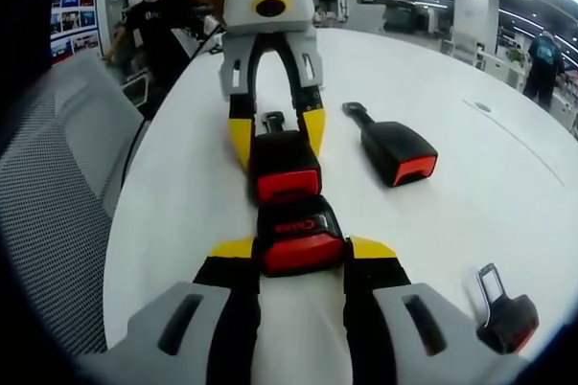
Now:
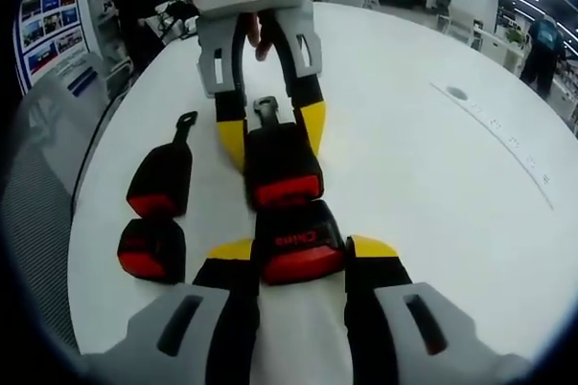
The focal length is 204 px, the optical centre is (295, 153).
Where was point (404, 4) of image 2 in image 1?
[407, 29]
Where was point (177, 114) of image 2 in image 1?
hidden
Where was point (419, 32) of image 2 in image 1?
[436, 57]
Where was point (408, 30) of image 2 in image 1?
[427, 56]
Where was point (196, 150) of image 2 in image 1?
hidden
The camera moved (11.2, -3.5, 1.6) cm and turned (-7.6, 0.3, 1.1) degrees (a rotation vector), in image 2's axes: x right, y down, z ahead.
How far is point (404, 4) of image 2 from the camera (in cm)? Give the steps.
Match in image 1: (407, 29)
Lens distortion: too large to triangulate
Depth ~ 356.3 cm
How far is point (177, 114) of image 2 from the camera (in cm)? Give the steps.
Match in image 1: hidden, so can't triangulate
Depth ~ 26.2 cm
